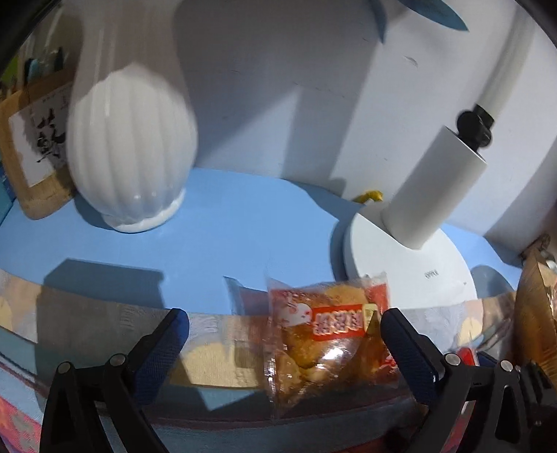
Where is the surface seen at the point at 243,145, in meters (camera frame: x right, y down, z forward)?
(-0.032, -0.075, 0.197)

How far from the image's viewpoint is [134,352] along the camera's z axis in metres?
0.063

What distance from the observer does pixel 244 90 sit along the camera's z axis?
15.9cm

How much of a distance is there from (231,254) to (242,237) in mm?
18

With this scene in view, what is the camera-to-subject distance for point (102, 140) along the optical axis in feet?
0.264

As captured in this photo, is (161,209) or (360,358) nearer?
(360,358)

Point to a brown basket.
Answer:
(537, 332)

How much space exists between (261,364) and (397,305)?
0.094 m

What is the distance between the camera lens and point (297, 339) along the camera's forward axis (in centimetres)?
9.3

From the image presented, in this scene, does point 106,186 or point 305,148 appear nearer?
point 106,186

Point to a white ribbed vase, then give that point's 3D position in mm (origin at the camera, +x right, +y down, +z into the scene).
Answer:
(131, 149), at (-74, -41, 92)

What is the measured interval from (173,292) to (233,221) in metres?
0.073

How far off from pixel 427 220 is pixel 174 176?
18.5cm

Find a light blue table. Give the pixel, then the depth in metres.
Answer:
[244, 222], 0.174 metres

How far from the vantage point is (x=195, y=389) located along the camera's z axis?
0.272 feet

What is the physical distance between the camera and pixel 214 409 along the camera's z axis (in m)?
0.076

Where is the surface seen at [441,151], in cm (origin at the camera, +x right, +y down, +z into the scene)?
(11.4, -5.6, 12.3)

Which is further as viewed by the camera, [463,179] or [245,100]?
[245,100]

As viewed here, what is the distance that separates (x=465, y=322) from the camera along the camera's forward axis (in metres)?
0.125

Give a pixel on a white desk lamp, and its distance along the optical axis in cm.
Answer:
(409, 258), 16.3 cm

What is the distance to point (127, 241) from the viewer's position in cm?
13.7

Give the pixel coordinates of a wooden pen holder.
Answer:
(28, 149)
